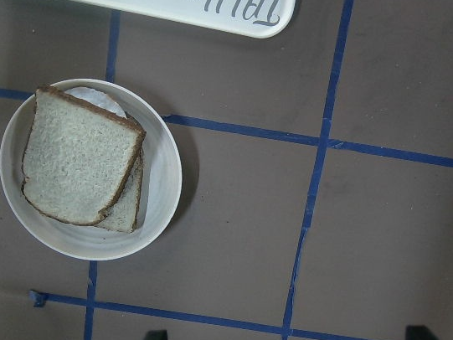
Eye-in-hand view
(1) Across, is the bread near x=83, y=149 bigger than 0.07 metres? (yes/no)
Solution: yes
